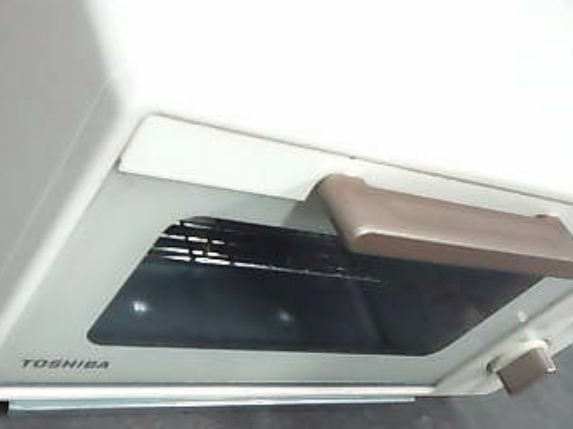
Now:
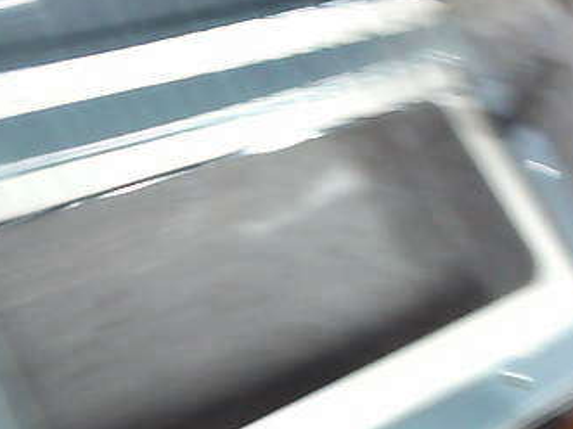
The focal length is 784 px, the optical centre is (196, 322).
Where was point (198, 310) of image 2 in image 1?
out of view
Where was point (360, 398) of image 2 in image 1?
out of view
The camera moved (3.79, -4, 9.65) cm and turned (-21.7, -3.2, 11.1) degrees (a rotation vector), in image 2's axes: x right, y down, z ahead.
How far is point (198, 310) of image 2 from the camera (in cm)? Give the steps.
Match in image 1: out of view, so can't triangulate
Estimated depth ≈ 30.5 cm
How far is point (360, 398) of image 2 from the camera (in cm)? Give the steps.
Match in image 1: out of view, so can't triangulate
Estimated depth ≈ 26.9 cm
